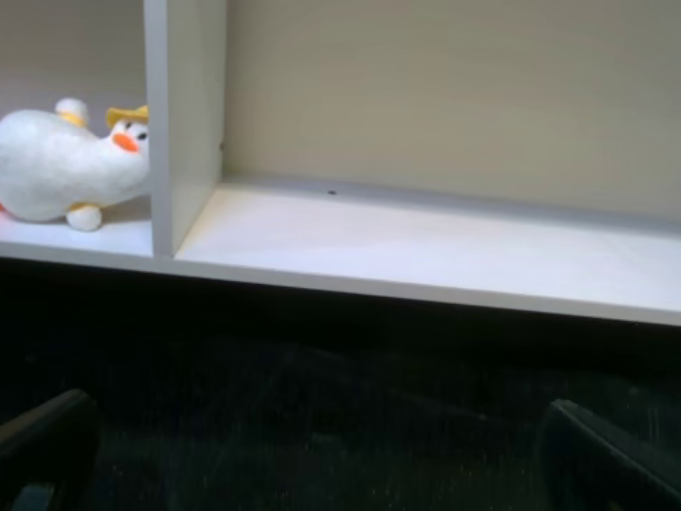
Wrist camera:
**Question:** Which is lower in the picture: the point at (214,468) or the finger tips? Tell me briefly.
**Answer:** The point at (214,468) is lower in the picture.

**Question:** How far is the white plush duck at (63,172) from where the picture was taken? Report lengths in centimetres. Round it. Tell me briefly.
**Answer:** I'd estimate 30 centimetres.

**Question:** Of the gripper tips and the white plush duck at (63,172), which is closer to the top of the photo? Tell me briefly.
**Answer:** The white plush duck at (63,172) is nearer the top of the photo than the gripper tips.

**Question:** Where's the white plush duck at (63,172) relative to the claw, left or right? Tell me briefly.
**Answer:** Left, judging by the image.

